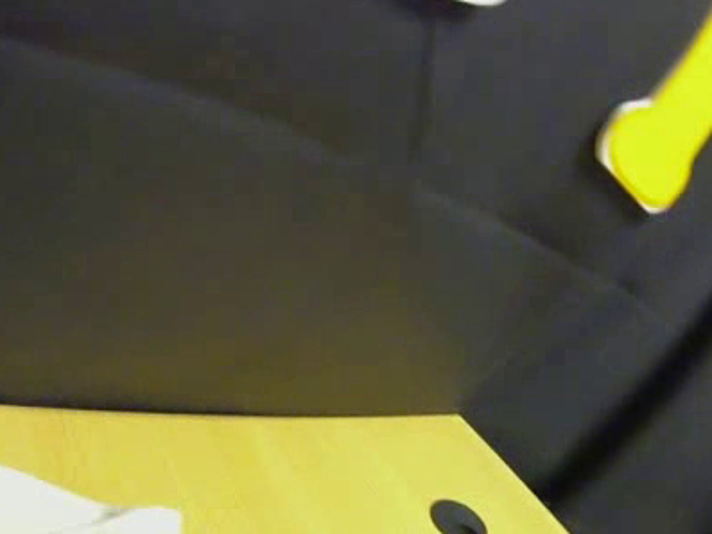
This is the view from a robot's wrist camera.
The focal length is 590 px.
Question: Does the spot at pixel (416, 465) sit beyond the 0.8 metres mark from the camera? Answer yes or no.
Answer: No

